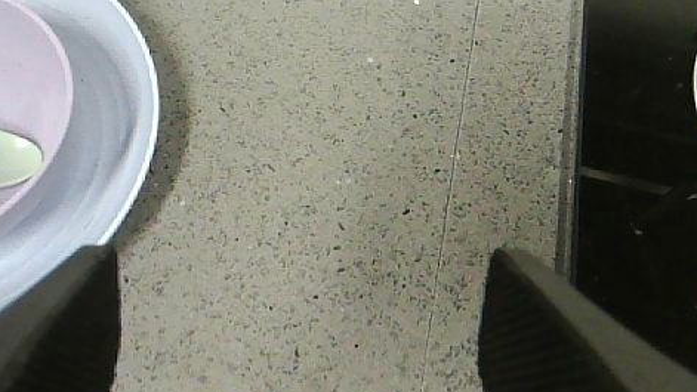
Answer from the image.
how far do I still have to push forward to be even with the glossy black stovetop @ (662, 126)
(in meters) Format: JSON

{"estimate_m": 0.263}

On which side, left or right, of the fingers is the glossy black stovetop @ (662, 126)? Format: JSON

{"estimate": "right"}

